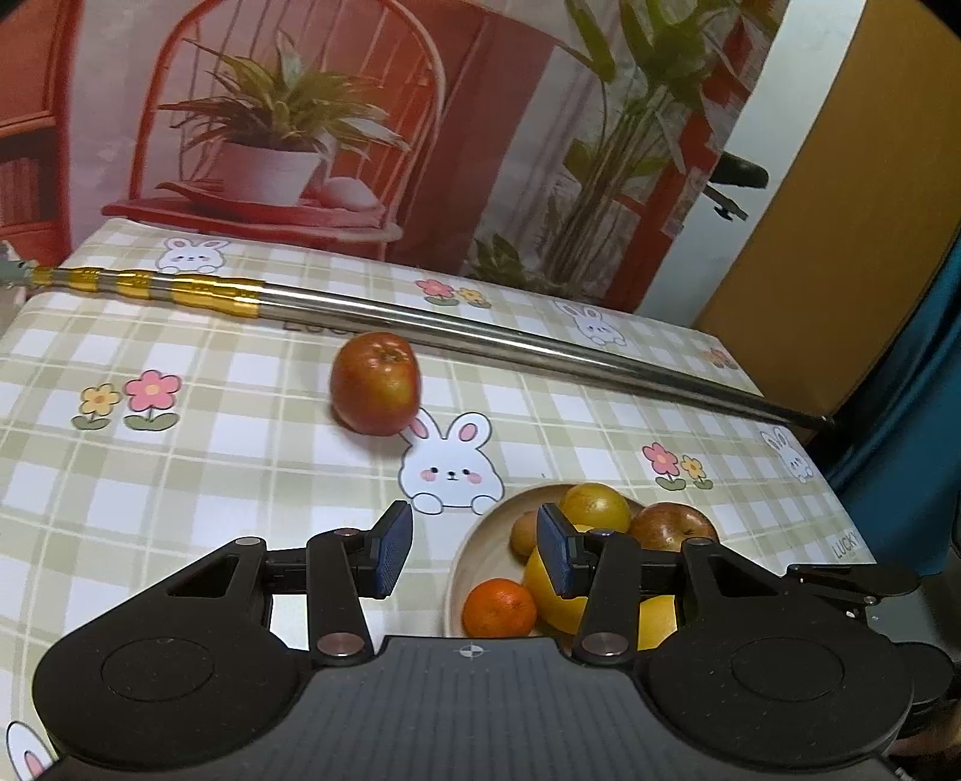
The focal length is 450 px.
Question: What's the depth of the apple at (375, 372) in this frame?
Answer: 259 millimetres

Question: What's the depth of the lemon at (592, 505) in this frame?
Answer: 248 millimetres

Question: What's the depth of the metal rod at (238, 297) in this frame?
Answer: 312 millimetres

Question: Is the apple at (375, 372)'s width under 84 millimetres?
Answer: yes

